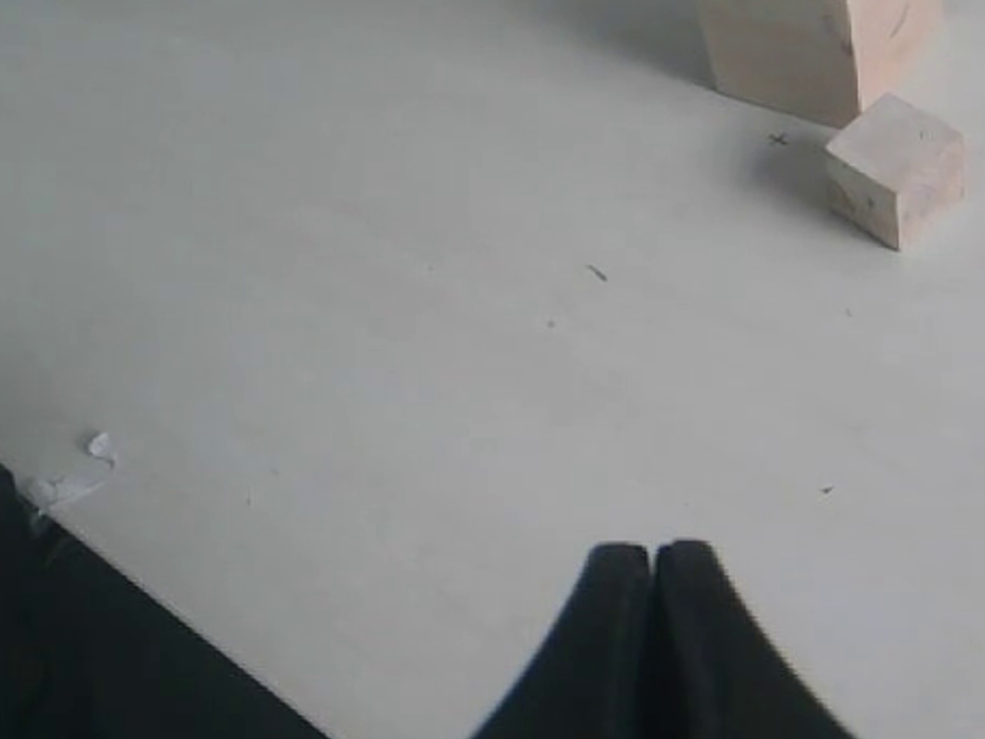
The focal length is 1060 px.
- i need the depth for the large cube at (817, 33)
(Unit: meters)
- 0.450 metres
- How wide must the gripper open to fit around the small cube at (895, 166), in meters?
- 0.055 metres
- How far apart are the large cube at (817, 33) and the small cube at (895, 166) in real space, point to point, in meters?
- 0.073 metres
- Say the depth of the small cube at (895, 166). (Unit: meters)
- 0.419 metres
